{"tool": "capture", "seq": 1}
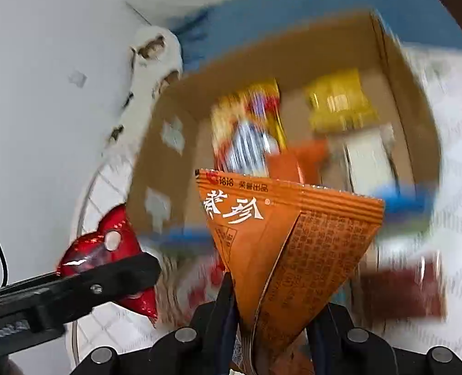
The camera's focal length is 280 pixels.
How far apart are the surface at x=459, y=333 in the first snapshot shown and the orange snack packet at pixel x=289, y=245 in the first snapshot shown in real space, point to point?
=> 27.1 cm
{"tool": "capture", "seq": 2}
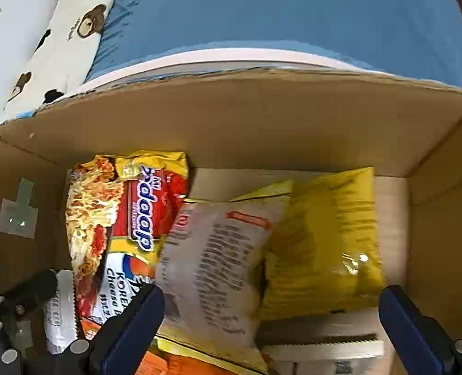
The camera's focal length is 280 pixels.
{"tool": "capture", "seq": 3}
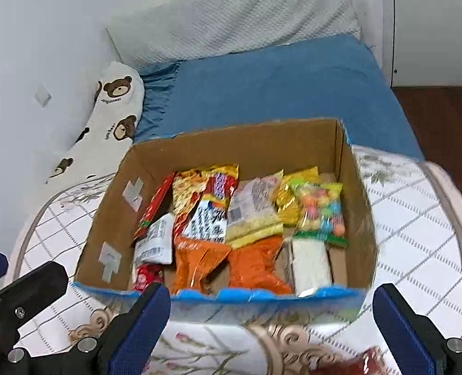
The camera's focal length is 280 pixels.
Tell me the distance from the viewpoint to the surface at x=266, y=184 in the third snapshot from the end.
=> 9.1 cm
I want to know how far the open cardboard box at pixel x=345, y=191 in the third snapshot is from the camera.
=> 37.7 cm
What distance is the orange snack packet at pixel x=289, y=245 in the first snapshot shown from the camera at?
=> 8.5 cm
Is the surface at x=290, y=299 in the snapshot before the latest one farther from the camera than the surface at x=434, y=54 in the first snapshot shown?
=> no
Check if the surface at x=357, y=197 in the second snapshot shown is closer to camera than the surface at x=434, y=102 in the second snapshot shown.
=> no
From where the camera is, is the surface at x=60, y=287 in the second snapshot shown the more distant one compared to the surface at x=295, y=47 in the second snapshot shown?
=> no
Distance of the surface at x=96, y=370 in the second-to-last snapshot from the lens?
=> 6.0 cm
